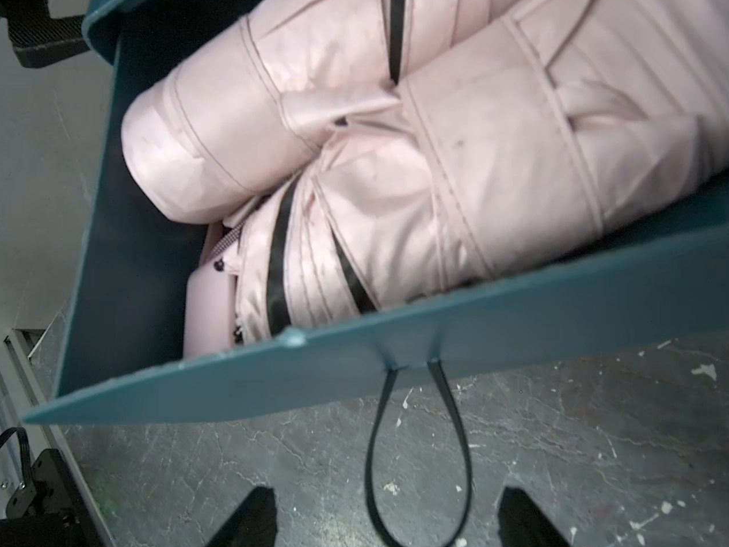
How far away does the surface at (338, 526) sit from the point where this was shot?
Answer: 26.5 cm.
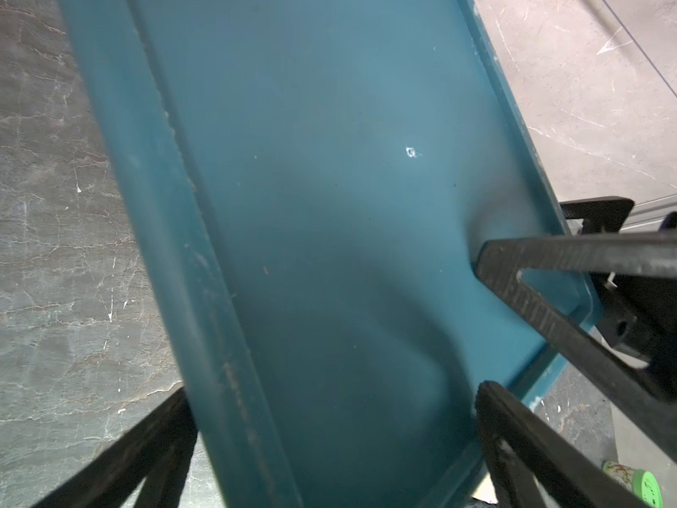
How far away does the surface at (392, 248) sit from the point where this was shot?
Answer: 9.8 cm.
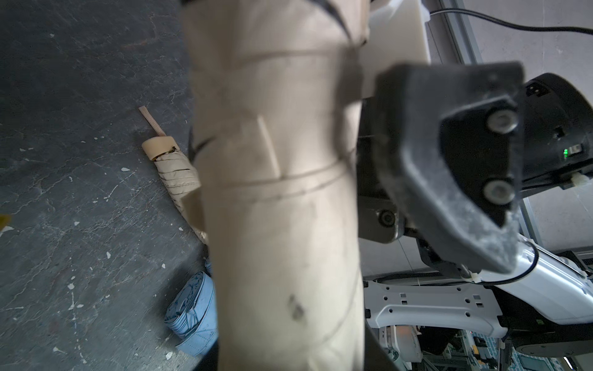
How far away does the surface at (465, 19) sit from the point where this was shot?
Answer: 42.5 cm.
